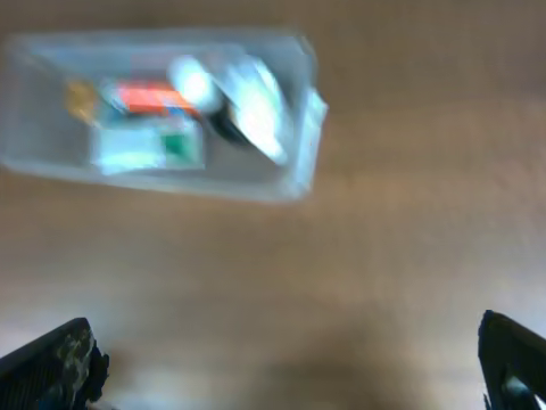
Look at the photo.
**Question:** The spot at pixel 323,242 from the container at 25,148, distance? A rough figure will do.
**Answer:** 34 cm

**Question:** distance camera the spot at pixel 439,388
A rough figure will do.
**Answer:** 34 cm

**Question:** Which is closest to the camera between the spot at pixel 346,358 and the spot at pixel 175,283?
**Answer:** The spot at pixel 346,358

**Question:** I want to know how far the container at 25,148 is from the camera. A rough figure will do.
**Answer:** 40 cm

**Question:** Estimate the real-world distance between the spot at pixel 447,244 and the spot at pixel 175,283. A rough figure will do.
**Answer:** 29 cm

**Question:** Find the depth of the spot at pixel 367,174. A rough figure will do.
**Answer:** 37 cm

